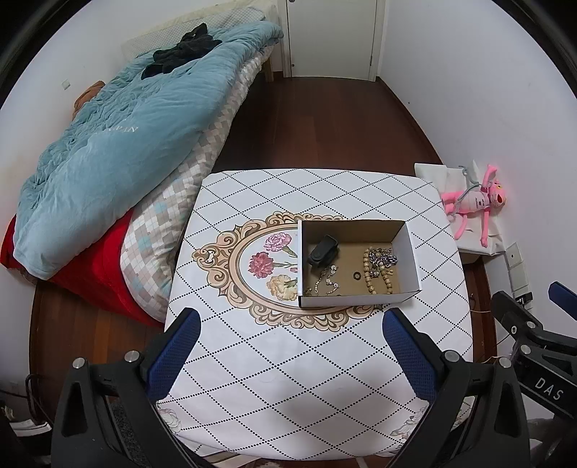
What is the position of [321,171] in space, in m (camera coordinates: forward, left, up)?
(0.470, -0.070, 0.162)

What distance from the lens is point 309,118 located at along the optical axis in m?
1.302

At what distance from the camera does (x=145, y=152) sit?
368mm

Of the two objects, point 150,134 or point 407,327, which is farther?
point 150,134

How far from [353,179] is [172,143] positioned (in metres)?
0.419

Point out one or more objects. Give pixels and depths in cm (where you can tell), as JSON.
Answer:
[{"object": "black pouch", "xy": [322, 250], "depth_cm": 32.3}, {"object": "thin silver chain", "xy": [325, 281]}, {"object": "beige bead string", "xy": [367, 269]}, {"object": "blue duvet", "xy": [119, 144], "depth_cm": 33.1}, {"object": "white cardboard box", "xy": [406, 248], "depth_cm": 32.1}, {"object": "chunky silver chain", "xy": [384, 258]}]

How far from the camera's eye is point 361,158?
1.104 meters

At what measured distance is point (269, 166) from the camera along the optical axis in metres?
1.091

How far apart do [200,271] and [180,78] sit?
0.670 m

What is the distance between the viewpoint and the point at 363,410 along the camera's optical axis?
0.835ft

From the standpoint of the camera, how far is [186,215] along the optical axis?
47.0 centimetres

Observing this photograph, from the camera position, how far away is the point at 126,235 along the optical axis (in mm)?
369

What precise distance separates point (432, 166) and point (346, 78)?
159.5 cm

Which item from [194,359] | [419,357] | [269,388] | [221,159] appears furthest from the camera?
[221,159]

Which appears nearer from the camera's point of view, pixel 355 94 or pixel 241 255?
pixel 241 255

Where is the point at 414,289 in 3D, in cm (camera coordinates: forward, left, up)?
(28.6, -18.5, -6.7)

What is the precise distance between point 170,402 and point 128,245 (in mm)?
309

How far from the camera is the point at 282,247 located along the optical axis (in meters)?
0.391
